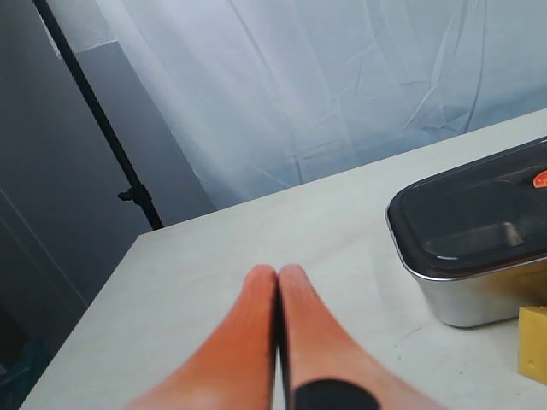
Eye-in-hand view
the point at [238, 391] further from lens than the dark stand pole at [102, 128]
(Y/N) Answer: N
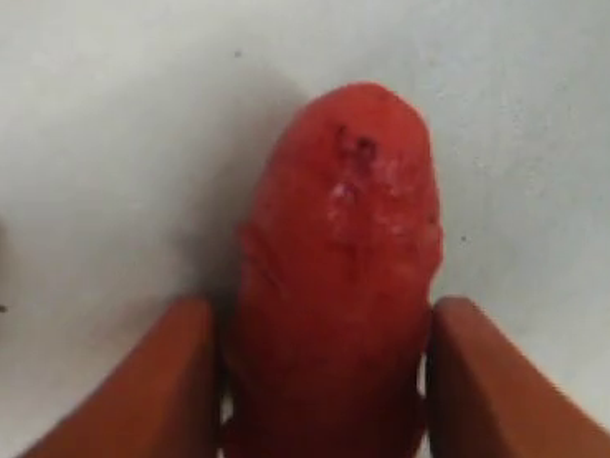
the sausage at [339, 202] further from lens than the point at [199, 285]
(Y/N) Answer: N
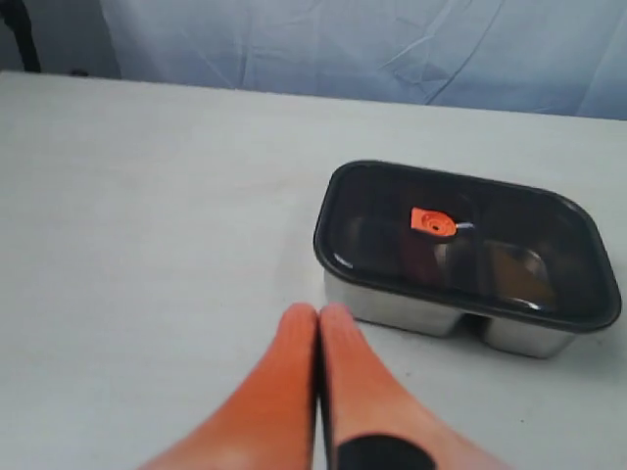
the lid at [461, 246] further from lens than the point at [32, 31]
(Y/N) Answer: N
